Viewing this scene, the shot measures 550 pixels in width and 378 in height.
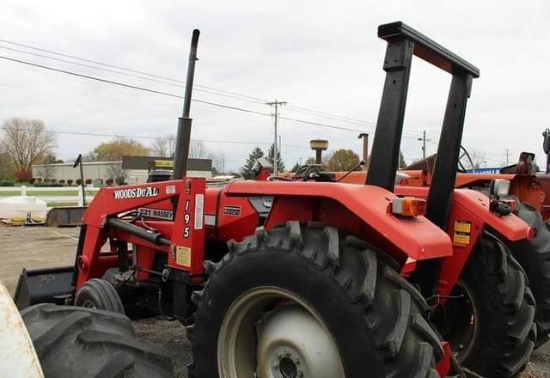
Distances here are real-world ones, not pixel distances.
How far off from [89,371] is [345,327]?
104 centimetres

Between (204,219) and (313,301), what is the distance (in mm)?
1580

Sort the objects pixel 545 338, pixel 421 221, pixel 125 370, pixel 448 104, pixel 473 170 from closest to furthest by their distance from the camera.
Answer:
pixel 125 370
pixel 421 221
pixel 448 104
pixel 545 338
pixel 473 170

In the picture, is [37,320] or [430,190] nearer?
[37,320]

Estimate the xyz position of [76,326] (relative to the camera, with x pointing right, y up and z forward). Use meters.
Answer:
(-0.84, -0.58, 2.16)

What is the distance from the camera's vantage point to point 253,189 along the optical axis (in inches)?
117

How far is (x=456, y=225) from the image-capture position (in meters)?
3.22

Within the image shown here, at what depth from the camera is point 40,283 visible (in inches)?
195

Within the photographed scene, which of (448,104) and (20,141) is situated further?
(20,141)

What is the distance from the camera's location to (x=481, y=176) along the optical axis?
19.0 feet

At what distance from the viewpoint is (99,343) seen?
6.91ft

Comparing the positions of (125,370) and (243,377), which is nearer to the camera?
(125,370)

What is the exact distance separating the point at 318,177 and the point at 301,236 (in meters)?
1.85

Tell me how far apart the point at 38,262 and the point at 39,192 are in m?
19.3

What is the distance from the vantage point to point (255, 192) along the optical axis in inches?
116

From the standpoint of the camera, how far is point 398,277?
225 centimetres

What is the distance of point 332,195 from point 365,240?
348 millimetres

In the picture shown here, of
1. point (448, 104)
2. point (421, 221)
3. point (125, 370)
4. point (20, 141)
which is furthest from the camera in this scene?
point (20, 141)

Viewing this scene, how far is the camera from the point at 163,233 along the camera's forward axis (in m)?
4.03

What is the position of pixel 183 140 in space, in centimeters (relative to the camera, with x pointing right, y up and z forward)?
(-71, 38, 395)

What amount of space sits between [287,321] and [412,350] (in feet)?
2.21

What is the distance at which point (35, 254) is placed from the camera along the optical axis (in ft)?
34.1

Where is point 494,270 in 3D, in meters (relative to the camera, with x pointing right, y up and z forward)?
(1.43, -0.53, 3.33)
